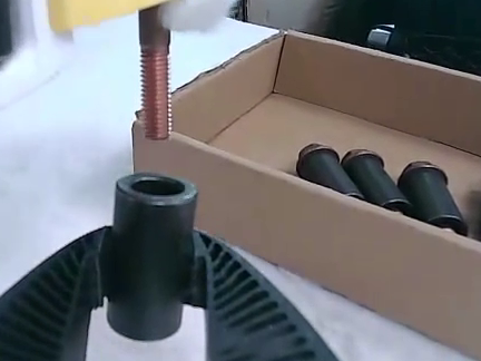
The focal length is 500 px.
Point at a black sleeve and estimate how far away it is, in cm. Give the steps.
Position in the image: (154, 206)
Edge pixels: (143, 340), (152, 173)
Span in pixels = √((152 − 143)² + (340 − 173)²) = 167 px
True span ≈ 4.1 cm
Depth = focal length × true span / span in pixels = 500 × 4.1 / 167 = 12.3 cm
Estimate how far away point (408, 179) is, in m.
0.222
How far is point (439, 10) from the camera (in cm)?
62.7
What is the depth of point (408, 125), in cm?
28.6
